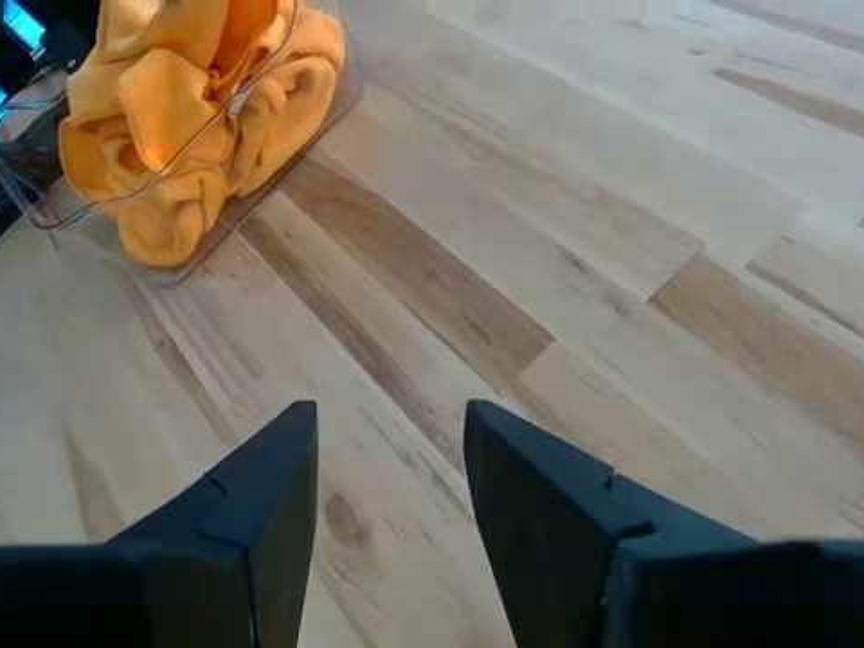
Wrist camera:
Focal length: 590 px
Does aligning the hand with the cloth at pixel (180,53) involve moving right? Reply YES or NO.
NO
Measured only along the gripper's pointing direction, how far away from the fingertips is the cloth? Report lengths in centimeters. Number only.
30.9
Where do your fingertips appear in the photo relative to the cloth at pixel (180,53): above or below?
below
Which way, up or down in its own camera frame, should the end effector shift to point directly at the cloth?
up
